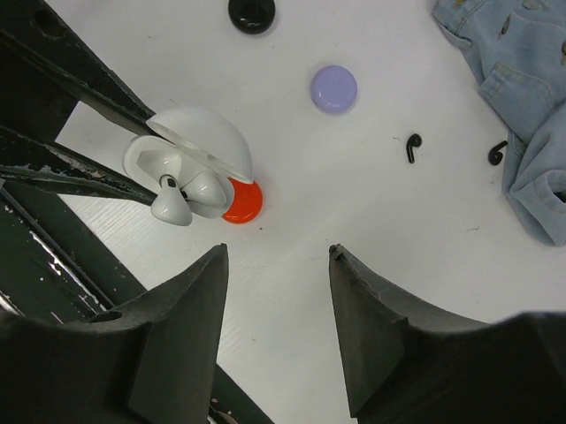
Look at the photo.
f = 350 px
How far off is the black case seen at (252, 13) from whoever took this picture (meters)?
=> 0.348m
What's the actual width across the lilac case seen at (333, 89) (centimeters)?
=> 5.0cm
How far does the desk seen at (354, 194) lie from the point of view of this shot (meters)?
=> 0.375m
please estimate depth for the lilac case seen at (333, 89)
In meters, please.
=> 0.355m
